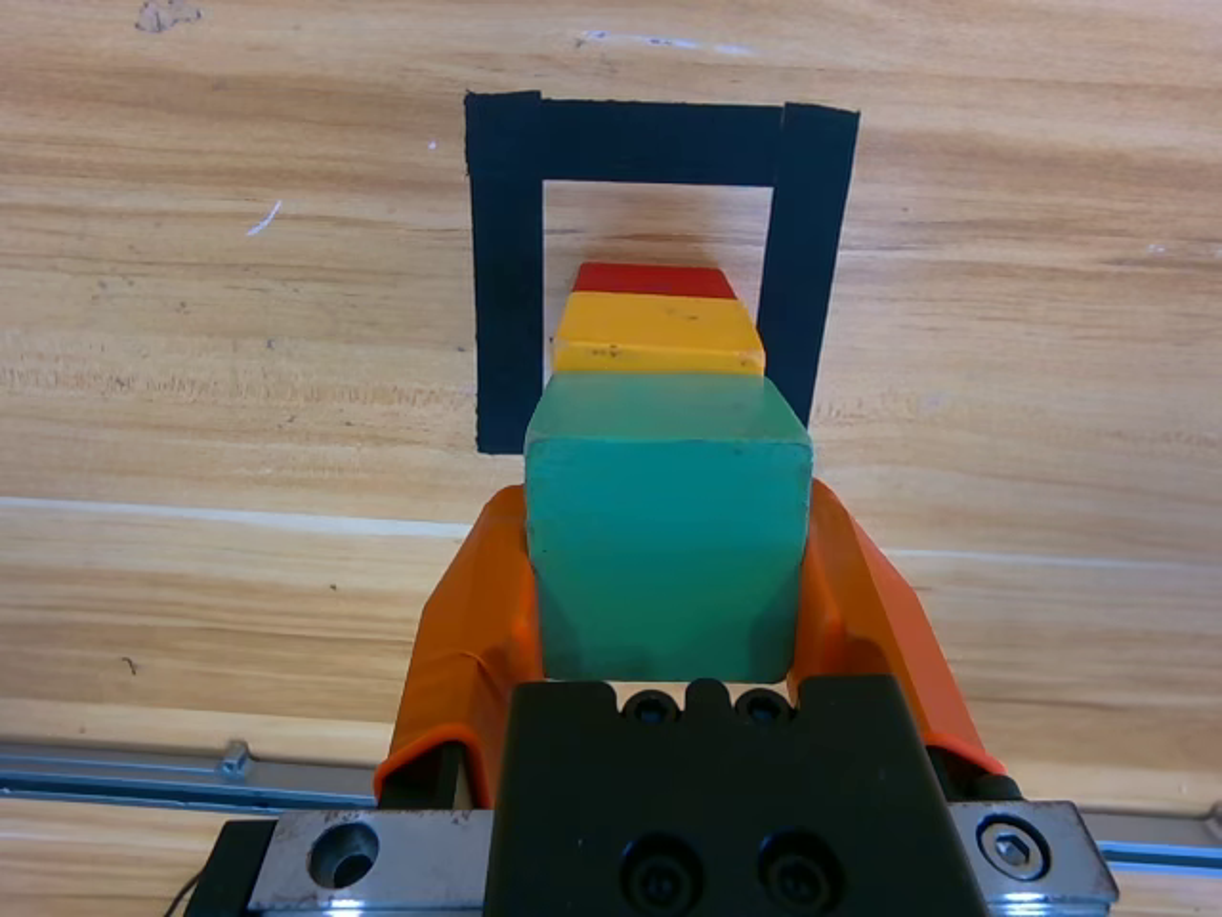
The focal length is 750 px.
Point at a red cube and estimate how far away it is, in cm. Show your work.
Pixel: (653, 281)
Edge pixels: (578, 276), (728, 283)
Size in the image = √((728 - 578)² + (283 - 276)²) = 150 px
True size ≈ 3.8 cm
Distance = focal length × true size / size in the image = 750 × 3.8 / 150 = 19.0 cm
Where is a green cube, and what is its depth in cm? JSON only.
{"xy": [667, 545], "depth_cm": 11.4}
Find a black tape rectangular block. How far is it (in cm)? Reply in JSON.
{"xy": [506, 287], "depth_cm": 21.7}
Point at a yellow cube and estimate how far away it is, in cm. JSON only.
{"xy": [659, 331], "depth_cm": 14.9}
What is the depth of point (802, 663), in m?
0.116
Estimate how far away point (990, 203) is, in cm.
20.1
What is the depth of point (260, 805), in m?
0.295
